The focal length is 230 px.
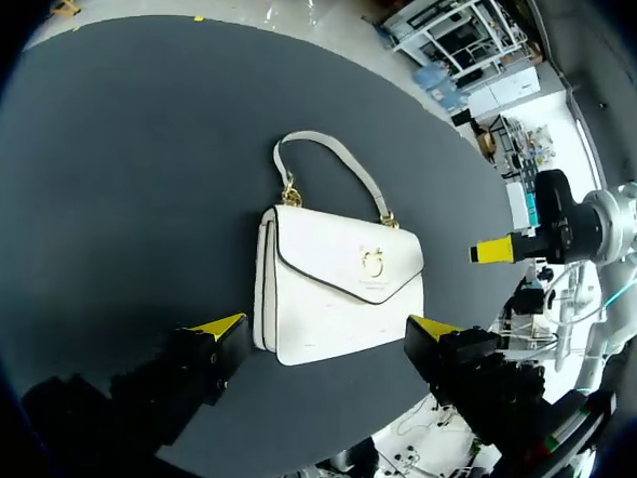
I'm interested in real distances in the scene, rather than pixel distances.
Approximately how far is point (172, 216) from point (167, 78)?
188mm

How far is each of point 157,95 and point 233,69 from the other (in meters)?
0.11

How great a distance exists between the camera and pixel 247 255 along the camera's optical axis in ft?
0.72

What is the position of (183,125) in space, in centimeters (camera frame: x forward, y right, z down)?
(19.7, -15.0, -12.4)

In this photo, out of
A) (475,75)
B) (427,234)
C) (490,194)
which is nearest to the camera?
(427,234)

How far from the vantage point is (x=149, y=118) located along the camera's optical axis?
0.574 ft

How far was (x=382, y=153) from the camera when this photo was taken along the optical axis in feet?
1.18

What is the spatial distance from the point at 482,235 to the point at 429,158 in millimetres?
341

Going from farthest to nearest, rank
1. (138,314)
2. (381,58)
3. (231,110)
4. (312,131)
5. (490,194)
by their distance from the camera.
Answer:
(381,58)
(490,194)
(312,131)
(231,110)
(138,314)

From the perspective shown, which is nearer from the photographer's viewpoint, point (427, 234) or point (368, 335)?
point (368, 335)

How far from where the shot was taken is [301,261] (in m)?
0.19

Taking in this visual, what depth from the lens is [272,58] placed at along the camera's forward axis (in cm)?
27.4

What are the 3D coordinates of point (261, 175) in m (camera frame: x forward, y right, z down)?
(0.241, -0.063, -0.070)

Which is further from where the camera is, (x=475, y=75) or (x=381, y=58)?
(x=475, y=75)

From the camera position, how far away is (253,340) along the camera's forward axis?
20.5 cm

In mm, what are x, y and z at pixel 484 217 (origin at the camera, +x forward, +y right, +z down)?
(633, 566, -74)

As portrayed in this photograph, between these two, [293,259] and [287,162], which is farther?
[287,162]

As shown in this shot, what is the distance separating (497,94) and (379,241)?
506.9 centimetres

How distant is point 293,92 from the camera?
0.28 m

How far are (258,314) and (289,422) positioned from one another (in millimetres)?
150

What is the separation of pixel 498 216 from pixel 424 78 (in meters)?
2.90

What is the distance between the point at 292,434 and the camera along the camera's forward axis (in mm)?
201

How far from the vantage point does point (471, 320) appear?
1.556 ft
